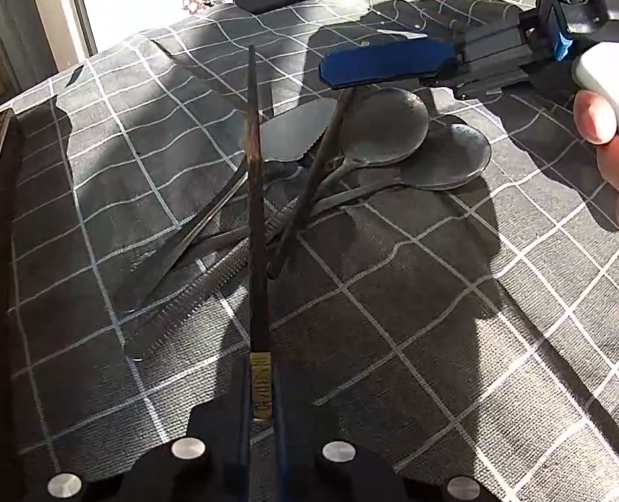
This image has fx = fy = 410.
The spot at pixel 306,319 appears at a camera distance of 0.144 m.
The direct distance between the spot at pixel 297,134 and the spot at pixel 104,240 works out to 0.114 m.
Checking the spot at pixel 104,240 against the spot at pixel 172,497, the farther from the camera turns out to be the spot at pixel 104,240.
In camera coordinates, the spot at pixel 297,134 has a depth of 0.215 m.
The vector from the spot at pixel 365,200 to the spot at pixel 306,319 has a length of 0.067 m.
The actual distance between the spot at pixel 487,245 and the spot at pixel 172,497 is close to 0.156 m.
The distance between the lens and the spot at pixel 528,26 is 0.129 m.
